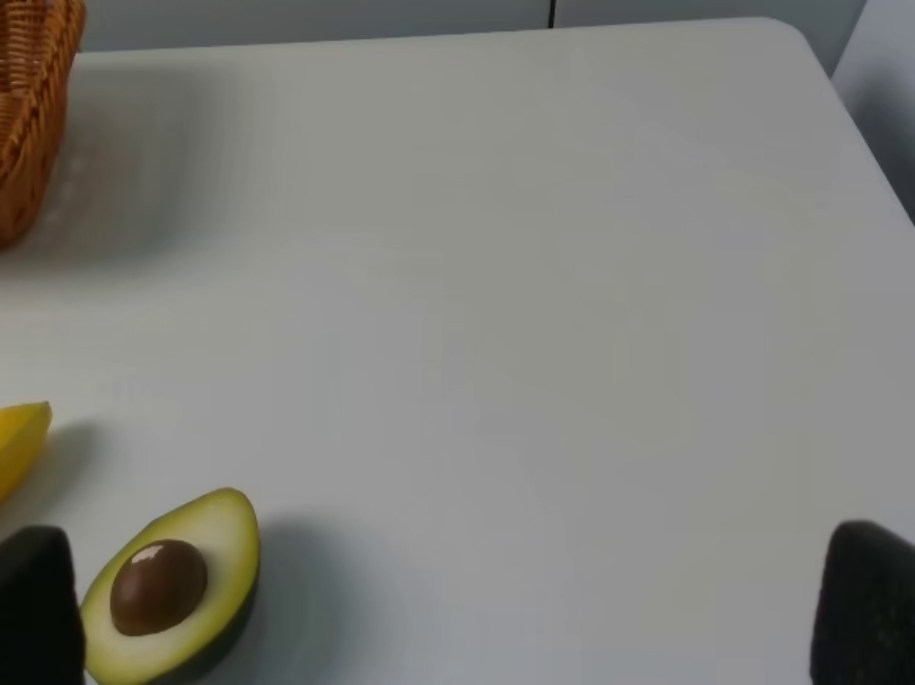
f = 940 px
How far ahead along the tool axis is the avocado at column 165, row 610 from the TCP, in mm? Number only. 179
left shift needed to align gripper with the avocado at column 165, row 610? Yep
